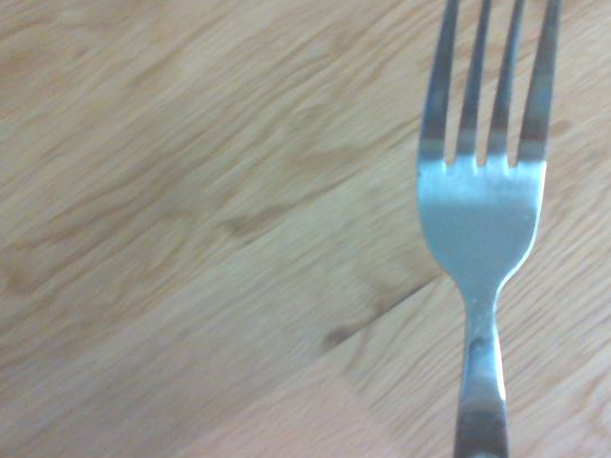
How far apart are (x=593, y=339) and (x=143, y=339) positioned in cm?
15.9

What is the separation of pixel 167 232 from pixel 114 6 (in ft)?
0.304

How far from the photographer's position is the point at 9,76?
0.851 ft

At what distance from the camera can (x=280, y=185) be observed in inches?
9.82

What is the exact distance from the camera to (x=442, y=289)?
0.793 feet

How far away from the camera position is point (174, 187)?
25.0cm

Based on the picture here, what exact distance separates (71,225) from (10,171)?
1.22 inches

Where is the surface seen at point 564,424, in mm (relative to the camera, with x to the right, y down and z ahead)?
(89, 67, 232)

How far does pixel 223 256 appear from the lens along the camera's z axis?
0.804ft

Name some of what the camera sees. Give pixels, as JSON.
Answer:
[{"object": "fork", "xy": [481, 208]}]

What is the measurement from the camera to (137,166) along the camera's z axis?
0.252 meters

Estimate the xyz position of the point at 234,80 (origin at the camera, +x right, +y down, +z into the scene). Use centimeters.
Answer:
(-2.7, -5.7, 25.7)

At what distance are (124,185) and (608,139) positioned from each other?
0.180 metres

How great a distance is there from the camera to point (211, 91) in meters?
0.256

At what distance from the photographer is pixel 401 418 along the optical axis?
234 mm
